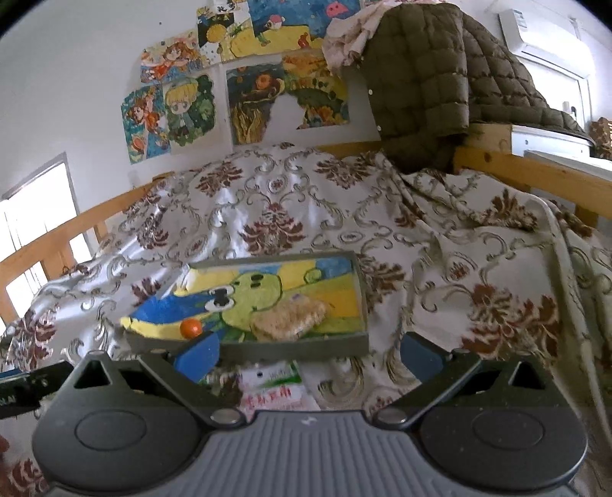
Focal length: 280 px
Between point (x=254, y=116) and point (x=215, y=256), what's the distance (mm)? Approximately 813 mm
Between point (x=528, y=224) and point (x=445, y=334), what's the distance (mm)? Approximately 245 mm
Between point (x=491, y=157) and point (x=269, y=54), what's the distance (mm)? Approximately 1032 mm
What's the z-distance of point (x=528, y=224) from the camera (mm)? Approximately 360 mm
